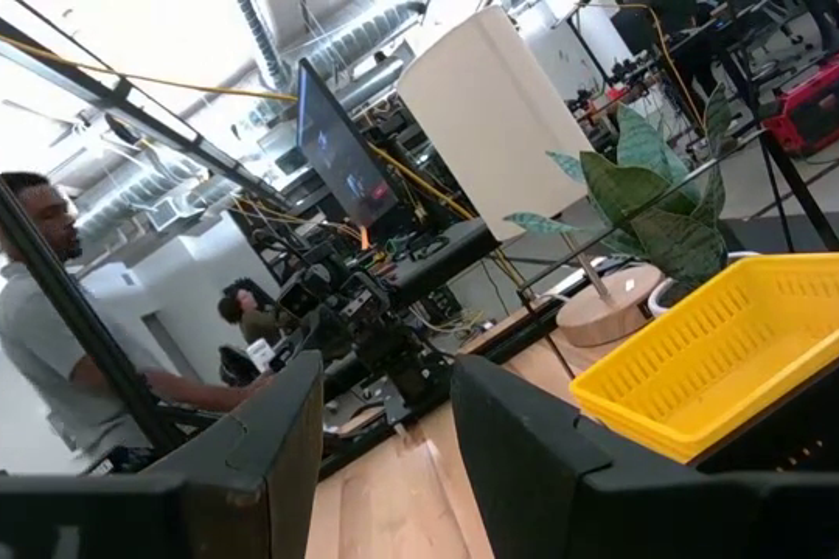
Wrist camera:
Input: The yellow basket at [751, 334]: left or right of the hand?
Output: From the hand's current position, the yellow basket at [751, 334] is to the right.
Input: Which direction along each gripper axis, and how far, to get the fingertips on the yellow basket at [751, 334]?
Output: Measured from the fingertips in the gripper's own frame, the yellow basket at [751, 334] lies 25.6 centimeters right, 9.2 centimeters down and 20.0 centimeters forward.
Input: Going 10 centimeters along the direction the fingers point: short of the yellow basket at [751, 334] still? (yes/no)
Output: yes
